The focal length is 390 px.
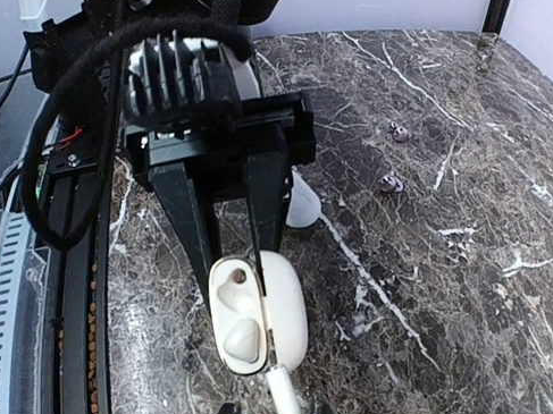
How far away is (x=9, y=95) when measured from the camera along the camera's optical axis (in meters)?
0.50

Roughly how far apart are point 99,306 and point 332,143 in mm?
283

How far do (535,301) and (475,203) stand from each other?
0.12 metres

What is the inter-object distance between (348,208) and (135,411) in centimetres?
24.9

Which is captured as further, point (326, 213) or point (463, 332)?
point (326, 213)

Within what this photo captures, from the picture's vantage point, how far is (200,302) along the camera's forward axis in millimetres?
294

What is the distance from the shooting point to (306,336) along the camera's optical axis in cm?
15.0

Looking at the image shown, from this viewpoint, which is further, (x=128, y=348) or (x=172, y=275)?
(x=172, y=275)

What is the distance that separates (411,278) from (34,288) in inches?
12.83

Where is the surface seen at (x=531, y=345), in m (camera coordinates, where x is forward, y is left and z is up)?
(0.263, -0.214, -0.113)

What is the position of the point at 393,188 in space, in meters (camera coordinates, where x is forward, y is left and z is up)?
(0.362, -0.112, 0.018)

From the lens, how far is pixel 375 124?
17.24 inches

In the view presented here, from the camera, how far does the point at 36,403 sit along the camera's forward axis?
0.23 m

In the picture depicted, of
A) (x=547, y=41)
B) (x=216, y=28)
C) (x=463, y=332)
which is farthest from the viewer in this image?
(x=547, y=41)

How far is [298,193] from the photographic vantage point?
33.4 centimetres

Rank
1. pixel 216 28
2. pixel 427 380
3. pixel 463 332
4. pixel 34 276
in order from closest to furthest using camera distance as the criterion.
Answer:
1. pixel 216 28
2. pixel 427 380
3. pixel 463 332
4. pixel 34 276

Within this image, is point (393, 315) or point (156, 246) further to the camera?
point (156, 246)

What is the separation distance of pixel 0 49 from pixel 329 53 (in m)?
0.55

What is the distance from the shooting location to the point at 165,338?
0.27 metres

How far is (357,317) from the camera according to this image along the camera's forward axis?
287 mm

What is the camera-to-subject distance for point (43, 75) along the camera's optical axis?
338 mm

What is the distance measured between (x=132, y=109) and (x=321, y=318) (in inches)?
8.80

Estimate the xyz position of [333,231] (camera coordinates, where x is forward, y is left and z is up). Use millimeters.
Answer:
(338, -50, -22)
